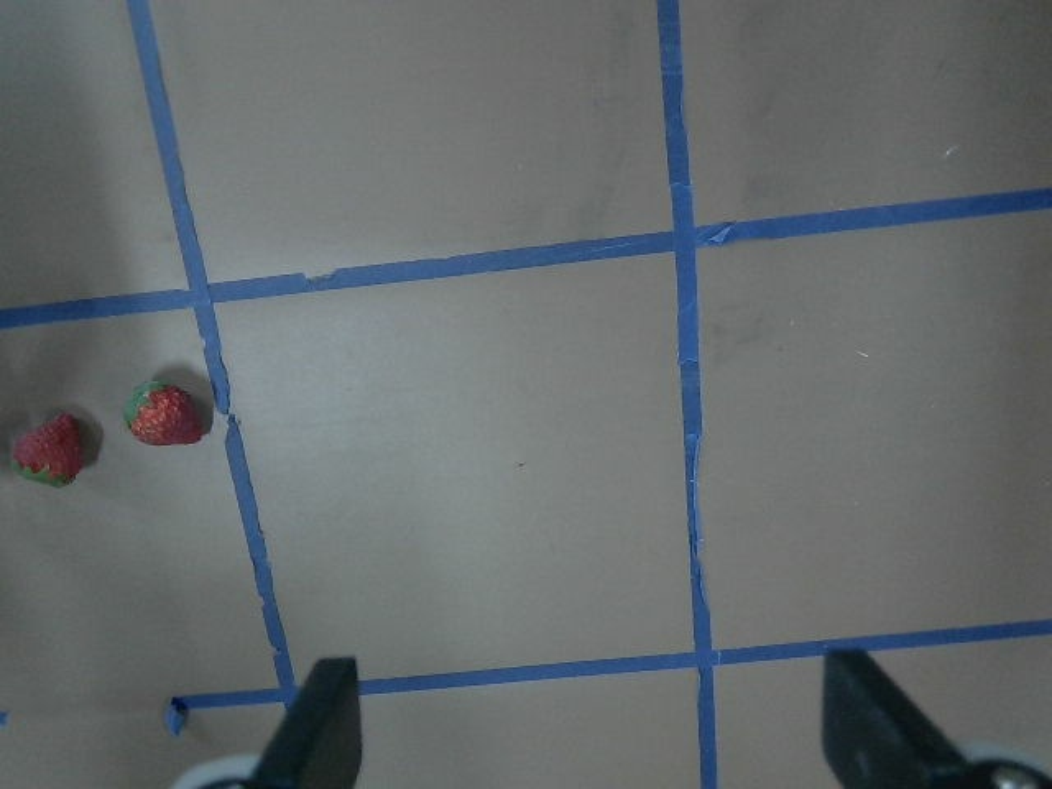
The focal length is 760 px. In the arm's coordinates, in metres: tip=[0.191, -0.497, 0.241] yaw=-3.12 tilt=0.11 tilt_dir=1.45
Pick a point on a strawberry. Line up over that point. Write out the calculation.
Strawberry: at (50, 451)
Where the gripper would land: (562, 411)
Offset right in the picture: about -0.256 m
Offset up in the picture: about -0.009 m
Picture right, in the arm's axes = (cos(yaw), sin(yaw)) = (cos(-3.12), sin(-3.12)) = (-1.000, -0.022)
Picture up, in the arm's axes = (-sin(yaw), cos(yaw)) = (0.022, -1.000)
Move = offset right * picture right + offset up * picture up = -0.256 * (-1.000, -0.022) + (-0.009) * (0.022, -1.000) = (0.256, 0.015) m
New position = tip + move = (0.191, -0.497) + (0.256, 0.015) = (0.447, -0.482) m
Length of the move = sqrt(0.256^2 + 0.015^2) = 0.256 m
Lined up before the move (within 0.02 m)? 0.256 >= 0.02, so no
